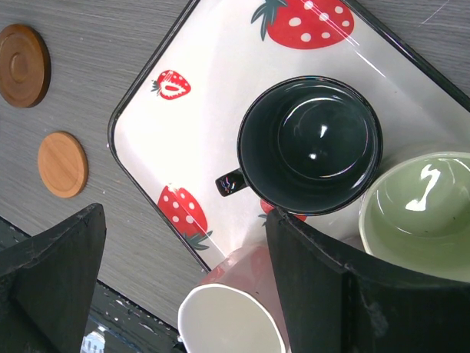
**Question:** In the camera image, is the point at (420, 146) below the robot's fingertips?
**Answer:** no

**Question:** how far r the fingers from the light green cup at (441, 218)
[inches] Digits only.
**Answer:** 8.7

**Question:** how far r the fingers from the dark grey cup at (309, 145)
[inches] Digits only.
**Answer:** 7.1

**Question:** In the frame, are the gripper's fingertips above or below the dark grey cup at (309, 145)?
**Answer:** below

